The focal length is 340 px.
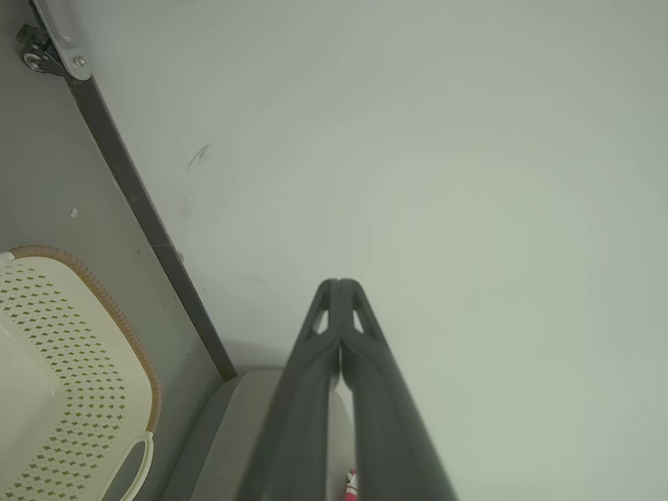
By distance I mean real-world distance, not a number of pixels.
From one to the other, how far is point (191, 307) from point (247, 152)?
401 millimetres

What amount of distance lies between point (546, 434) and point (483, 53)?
2.989ft

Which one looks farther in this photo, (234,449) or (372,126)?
(234,449)

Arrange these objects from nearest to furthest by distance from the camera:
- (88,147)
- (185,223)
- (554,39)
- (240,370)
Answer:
(554,39) → (88,147) → (185,223) → (240,370)

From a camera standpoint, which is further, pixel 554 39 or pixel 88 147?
pixel 88 147

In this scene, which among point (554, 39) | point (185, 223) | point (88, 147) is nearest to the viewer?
point (554, 39)

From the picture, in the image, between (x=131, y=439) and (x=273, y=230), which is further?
(x=273, y=230)

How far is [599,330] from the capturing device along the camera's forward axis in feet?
2.13

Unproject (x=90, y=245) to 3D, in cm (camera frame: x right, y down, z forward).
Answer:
(-39.3, -0.8, 55.8)

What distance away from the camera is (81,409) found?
0.47m

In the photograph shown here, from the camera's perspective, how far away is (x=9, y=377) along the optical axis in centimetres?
41.7

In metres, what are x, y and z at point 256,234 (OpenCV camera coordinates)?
(-0.144, -0.029, 0.649)

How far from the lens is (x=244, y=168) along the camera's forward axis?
57.9 centimetres

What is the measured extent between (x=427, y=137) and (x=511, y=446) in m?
0.86

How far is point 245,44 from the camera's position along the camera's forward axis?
1.566 ft

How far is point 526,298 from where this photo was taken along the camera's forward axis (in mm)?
641

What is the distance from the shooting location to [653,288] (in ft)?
1.92

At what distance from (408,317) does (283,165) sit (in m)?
0.39

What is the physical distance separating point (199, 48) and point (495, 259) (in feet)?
1.93

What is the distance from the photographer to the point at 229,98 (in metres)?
0.52

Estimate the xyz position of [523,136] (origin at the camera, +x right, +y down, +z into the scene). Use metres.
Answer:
(0.281, -0.169, 0.488)

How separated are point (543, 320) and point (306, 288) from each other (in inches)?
18.68

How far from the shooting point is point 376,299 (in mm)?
692
